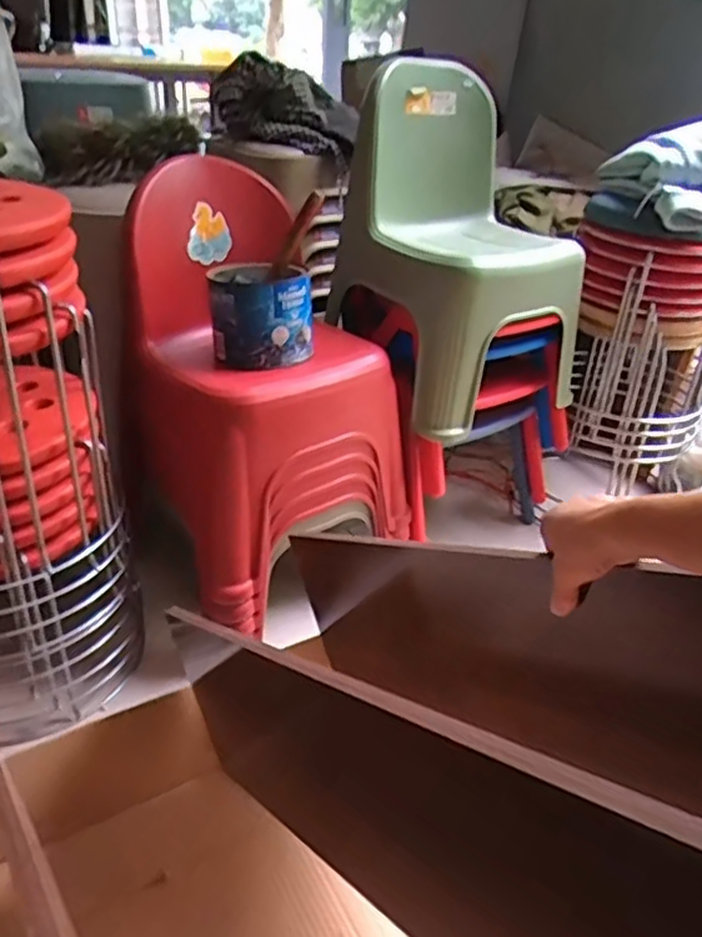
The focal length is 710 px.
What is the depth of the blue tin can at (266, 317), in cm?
108.7
